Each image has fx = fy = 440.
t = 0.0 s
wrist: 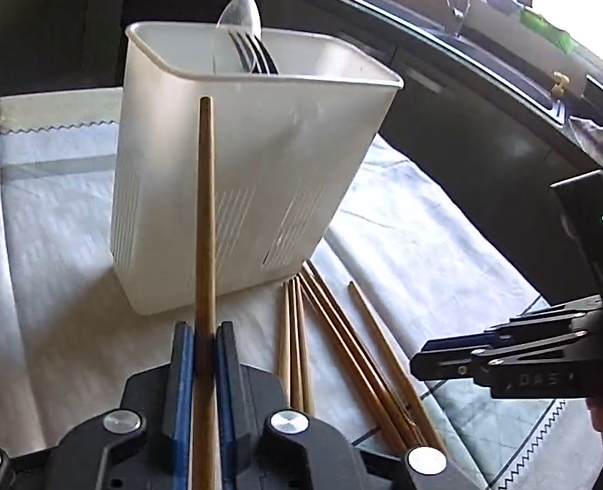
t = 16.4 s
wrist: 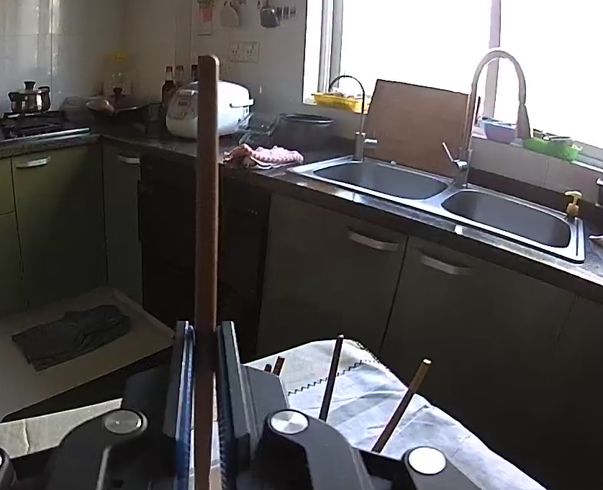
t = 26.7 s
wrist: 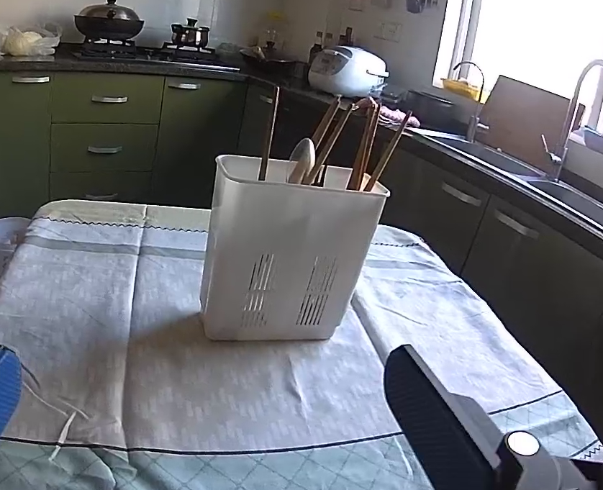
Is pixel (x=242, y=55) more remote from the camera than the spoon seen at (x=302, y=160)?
yes
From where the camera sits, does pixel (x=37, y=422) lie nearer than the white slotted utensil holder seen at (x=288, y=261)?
yes
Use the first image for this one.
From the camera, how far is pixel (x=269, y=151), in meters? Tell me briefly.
Along the camera's viewing axis, pixel (x=269, y=151) is 0.20 m out.
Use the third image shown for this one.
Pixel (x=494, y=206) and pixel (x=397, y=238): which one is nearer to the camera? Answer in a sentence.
Between pixel (x=494, y=206) and pixel (x=397, y=238), the one more in the foreground is pixel (x=397, y=238).
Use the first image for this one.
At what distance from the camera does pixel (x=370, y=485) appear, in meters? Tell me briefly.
The camera's distance to pixel (x=370, y=485) comes out to 0.07 m.
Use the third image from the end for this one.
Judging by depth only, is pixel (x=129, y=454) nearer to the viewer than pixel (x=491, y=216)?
yes
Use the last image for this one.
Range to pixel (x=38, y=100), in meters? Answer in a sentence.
Relative to the camera, pixel (x=38, y=100) sits at a depth of 1.43 m.
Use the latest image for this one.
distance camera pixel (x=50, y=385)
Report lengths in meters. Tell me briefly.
Pixel (x=50, y=385) appears at a camera distance of 0.29 m.
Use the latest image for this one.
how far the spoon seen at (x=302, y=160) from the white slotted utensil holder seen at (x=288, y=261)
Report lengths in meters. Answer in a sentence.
The 3D distance between the spoon seen at (x=302, y=160) and the white slotted utensil holder seen at (x=288, y=261) comes to 0.09 m.
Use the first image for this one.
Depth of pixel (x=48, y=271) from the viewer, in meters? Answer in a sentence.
Relative to the camera, pixel (x=48, y=271) sits at a depth of 0.25 m.
